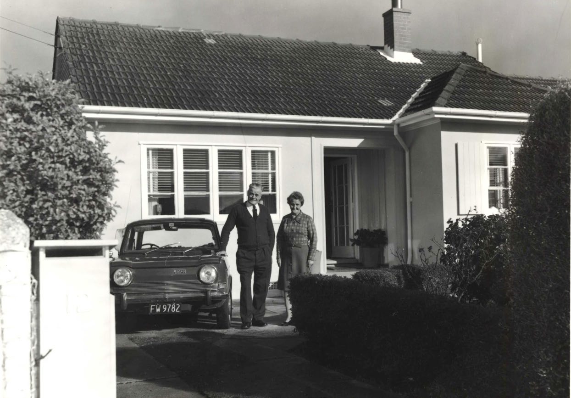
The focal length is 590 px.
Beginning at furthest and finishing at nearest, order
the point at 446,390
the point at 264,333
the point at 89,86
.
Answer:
1. the point at 89,86
2. the point at 264,333
3. the point at 446,390

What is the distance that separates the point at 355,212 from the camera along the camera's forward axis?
14.3 metres

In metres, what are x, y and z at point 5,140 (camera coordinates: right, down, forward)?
(-1.70, -0.36, 3.57)

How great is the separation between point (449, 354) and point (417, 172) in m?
8.30

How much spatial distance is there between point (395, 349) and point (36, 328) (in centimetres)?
284

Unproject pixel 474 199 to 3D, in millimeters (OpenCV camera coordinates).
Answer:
(3775, 9, 11695)

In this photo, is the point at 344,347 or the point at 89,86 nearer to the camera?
the point at 344,347

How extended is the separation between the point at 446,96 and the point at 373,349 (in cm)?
792

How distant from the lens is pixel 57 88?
3.77 meters

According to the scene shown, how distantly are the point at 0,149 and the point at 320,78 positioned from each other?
11449mm

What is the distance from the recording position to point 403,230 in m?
13.0

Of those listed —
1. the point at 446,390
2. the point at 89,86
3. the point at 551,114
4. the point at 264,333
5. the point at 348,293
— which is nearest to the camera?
the point at 551,114

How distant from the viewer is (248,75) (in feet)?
45.2

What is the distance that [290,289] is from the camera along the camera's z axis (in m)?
6.68

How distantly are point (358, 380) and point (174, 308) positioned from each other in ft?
10.9

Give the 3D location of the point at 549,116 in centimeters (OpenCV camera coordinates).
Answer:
(157, -49, 349)

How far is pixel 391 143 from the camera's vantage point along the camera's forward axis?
12961 millimetres

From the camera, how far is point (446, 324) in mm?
4508

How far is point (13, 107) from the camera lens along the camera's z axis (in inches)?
144

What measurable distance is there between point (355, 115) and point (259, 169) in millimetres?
2350

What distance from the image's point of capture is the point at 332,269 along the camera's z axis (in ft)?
43.5

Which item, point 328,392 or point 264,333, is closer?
point 328,392

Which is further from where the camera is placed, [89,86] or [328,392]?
[89,86]
